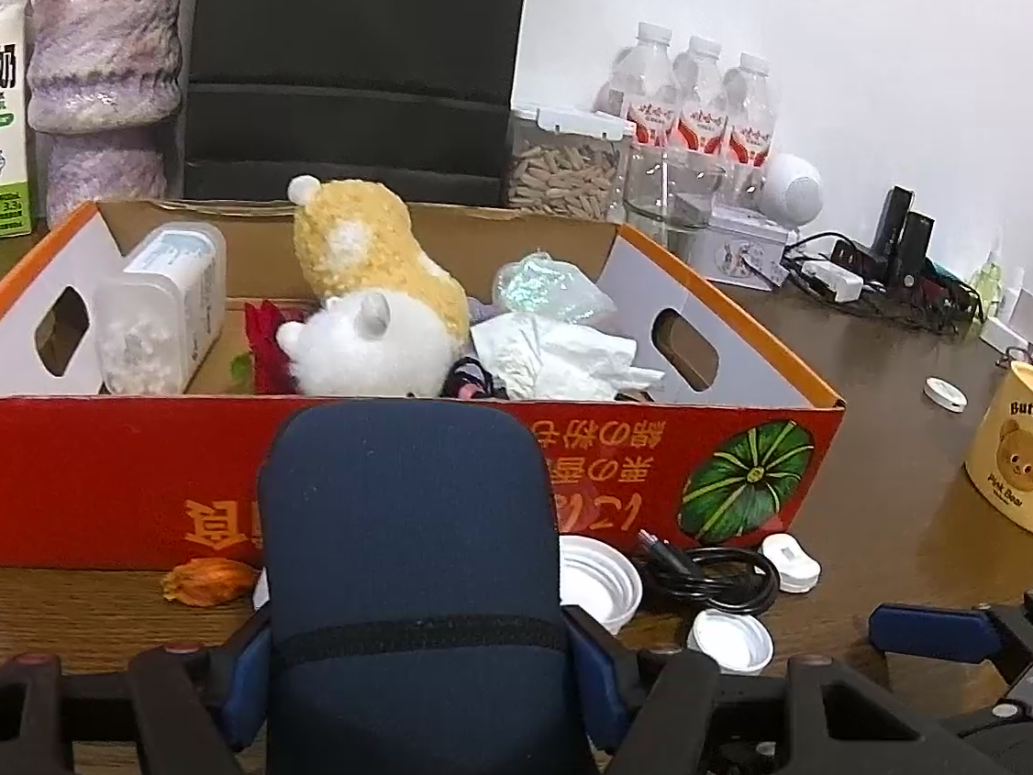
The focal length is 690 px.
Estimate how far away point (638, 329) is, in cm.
38.0
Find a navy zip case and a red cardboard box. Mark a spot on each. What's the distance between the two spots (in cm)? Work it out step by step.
Navy zip case: at (405, 514), depth ~ 13.1 cm
Red cardboard box: at (66, 477), depth ~ 18.7 cm
Offset across the image ~ 10.5 cm
Depth offset = 18.7 - 13.1 = 5.6 cm
Straight-line distance = sqrt(offset across the image**2 + depth offset**2) = sqrt(10.5**2 + 5.6**2) = 11.9 cm
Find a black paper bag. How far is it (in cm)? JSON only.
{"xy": [360, 18], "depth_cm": 44.4}
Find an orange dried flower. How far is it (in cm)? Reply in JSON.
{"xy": [208, 580], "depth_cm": 20.5}
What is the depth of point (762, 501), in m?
0.246
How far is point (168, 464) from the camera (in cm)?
19.0
